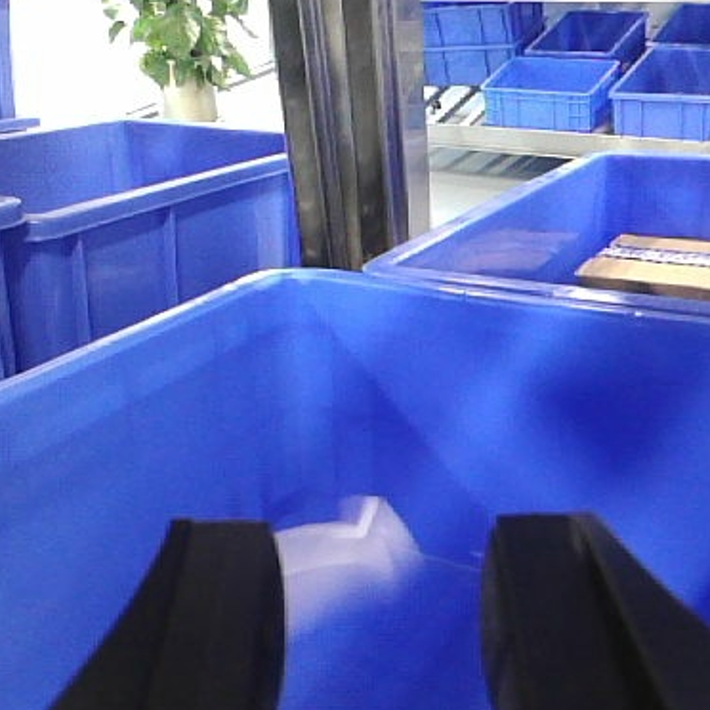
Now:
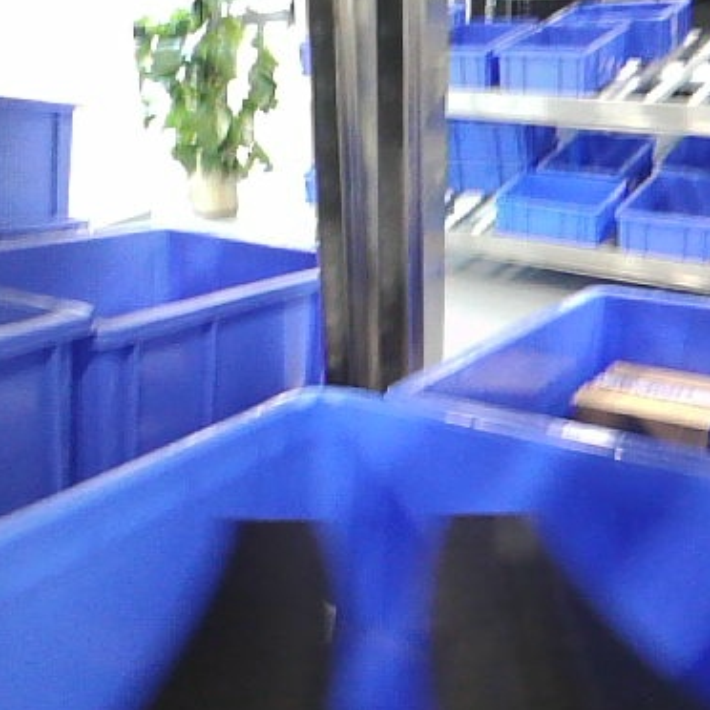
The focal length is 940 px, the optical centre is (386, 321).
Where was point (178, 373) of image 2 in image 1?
[134, 269]
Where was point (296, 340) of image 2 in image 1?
[269, 230]
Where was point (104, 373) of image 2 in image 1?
[45, 271]
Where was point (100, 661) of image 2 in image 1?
[33, 592]
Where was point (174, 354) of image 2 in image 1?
[127, 247]
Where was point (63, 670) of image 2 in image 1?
out of view
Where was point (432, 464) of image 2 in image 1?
[420, 344]
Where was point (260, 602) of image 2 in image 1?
on the gripper
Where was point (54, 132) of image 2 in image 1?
out of view
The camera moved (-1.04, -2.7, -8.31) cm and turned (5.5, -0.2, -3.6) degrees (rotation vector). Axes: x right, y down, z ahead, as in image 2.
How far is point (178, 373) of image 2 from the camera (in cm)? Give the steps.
Same point in image 1: (134, 269)
Lens distortion: small
Without the rotation = (134, 269) rotated by (-5.5, 0.2, 3.6) degrees = (139, 344)
Disparity in x = 139 - 178 = -39 px
Pixels from centre = 139 - 386 = -247 px
Depth = (focal length * move right - pixels from centre * move ahead) / disparity = (940 * (-1.04) - (-247) * (-8.31)) / (-39) = (-977.6 - 2052.57) / (-39) = -3030.17 / (-39) = 77.7 cm
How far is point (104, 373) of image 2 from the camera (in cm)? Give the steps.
Same point in image 1: (45, 271)
Lens distortion: small
Without the rotation = (45, 271) rotated by (-5.5, 0.2, 3.6) degrees = (50, 340)
Disparity in x = 50 - 104 = -54 px
Pixels from centre = 50 - 386 = -336 px
Depth = (focal length * move right - pixels from centre * move ahead) / disparity = (940 * (-1.04) - (-336) * (-8.31)) / (-54) = (-977.6 - 2792.16) / (-54) = -3769.76 / (-54) = 69.8 cm
